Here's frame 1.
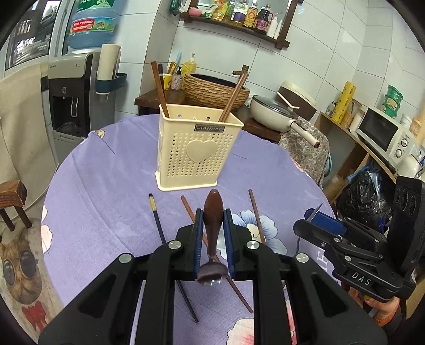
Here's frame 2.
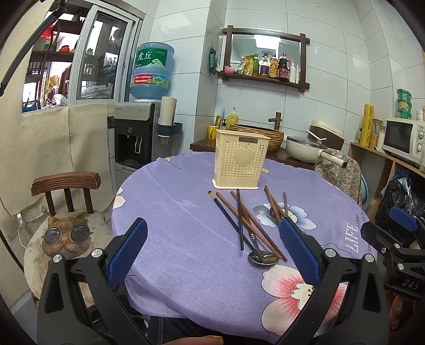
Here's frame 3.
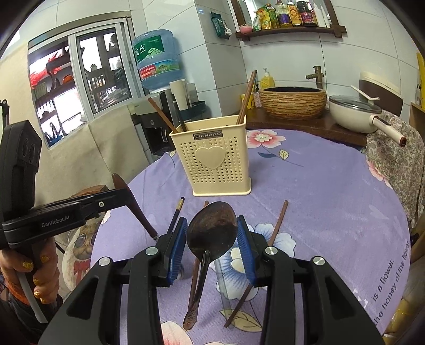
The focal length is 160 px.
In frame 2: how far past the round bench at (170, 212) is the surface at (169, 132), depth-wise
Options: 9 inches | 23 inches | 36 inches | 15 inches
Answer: 23 inches
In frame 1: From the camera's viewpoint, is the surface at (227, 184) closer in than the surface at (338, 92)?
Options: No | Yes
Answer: Yes
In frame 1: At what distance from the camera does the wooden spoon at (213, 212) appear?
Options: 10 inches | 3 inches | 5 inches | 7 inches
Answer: 5 inches
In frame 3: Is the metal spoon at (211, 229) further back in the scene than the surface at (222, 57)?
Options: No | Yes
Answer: No
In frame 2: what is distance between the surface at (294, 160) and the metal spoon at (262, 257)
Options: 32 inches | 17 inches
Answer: 32 inches
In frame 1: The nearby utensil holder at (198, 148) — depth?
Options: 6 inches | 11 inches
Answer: 11 inches
